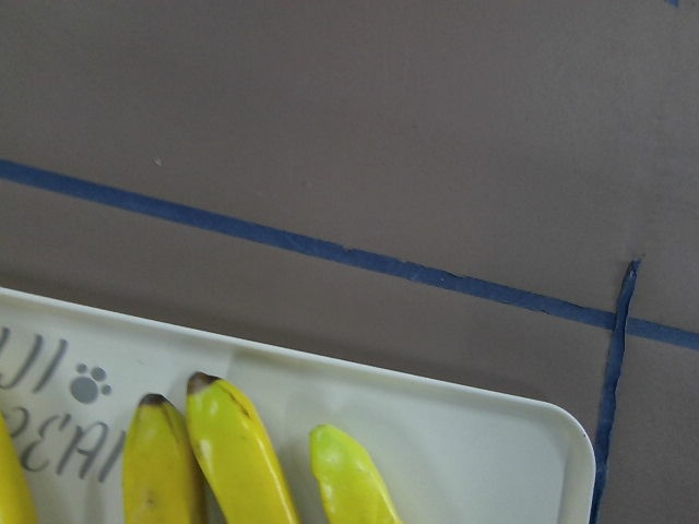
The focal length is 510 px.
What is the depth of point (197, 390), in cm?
23.5
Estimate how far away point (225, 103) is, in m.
0.29
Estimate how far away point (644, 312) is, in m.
0.30
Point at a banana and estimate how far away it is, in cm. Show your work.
Location: (161, 475)
Edges: (123, 459), (194, 459)
Size in the image = 194 - 123 = 71 px
Actual size ~ 3.2 cm
Depth = focal length * actual size / size in the image = 510 * 3.2 / 71 = 23.0 cm
